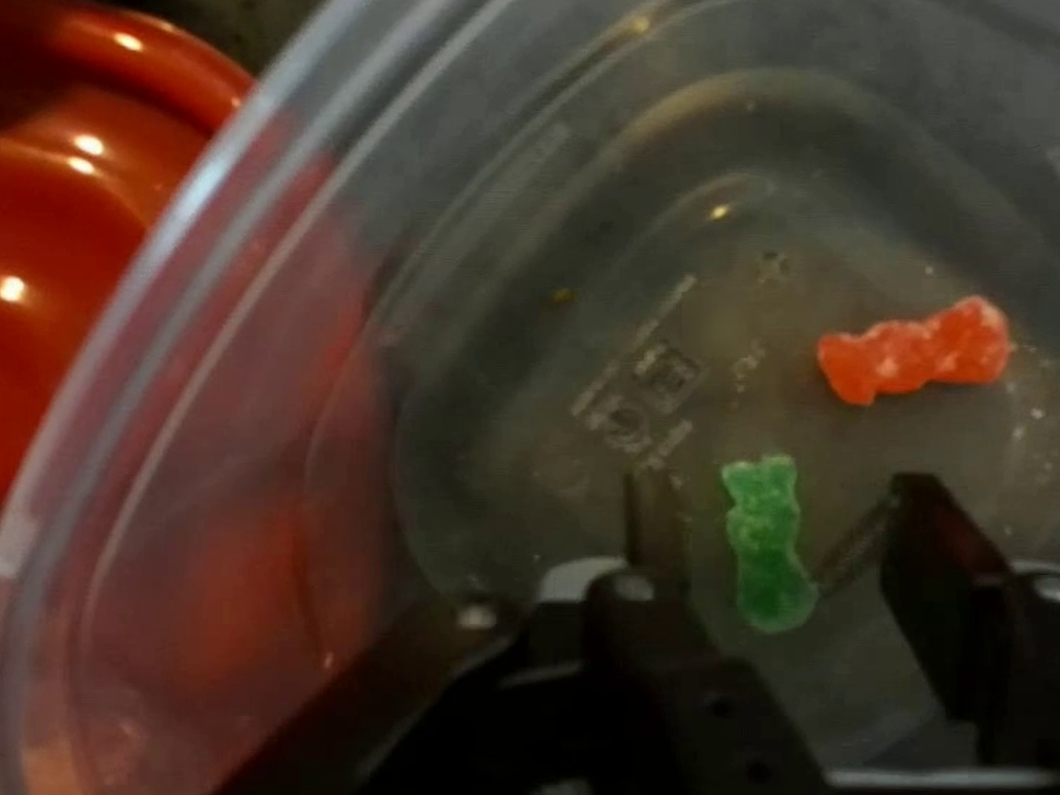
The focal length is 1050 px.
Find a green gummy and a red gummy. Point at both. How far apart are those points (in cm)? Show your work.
Green gummy: at (767, 545), depth ≈ 17.9 cm
Red gummy: at (916, 348), depth ≈ 16.6 cm
Difference in the image plane ≈ 3.9 cm
Depth difference = 17.9 - 16.6 = 1.3 cm
Total distance = sqrt(difference in the image plane^2 + depth difference^2) = sqrt(3.9^2 + 1.3^2) = 4.1 cm
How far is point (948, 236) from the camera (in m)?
0.167
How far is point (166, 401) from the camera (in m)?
0.093
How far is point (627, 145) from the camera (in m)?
0.163
